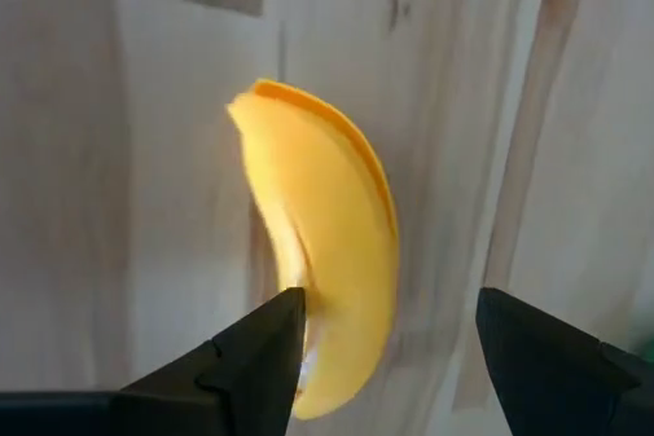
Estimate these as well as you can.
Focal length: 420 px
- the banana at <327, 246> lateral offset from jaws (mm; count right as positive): -19
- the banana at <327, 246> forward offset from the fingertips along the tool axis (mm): 6
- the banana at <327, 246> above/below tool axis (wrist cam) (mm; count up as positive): +15
